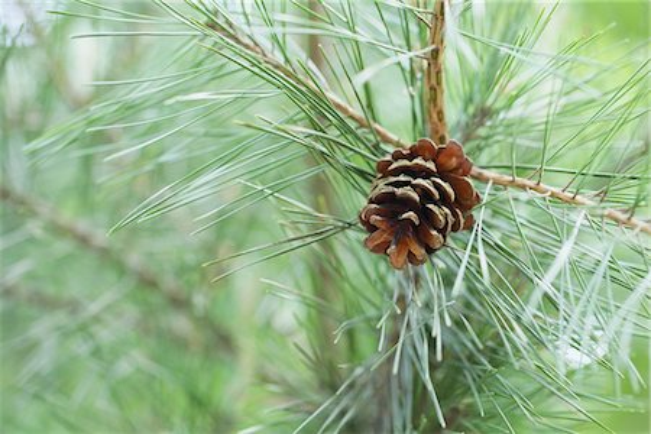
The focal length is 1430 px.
Q: What distance separates the brown pine cone at pixel (418,201) from the camera, in centimeters?
A: 50.7 cm
Q: I need the width of the brown pine cone at pixel (418,201). (in centimeters)
A: 3.8 cm
